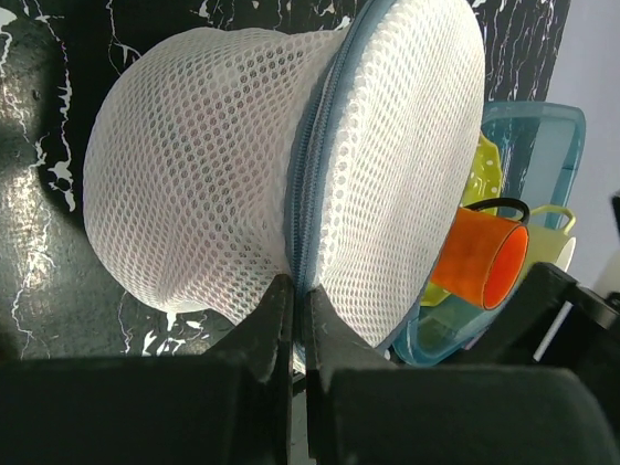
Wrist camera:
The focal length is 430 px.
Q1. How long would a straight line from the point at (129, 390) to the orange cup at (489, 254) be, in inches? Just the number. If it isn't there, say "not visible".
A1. 15.3

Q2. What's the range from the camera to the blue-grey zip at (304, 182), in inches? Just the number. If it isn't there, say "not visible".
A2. 5.2

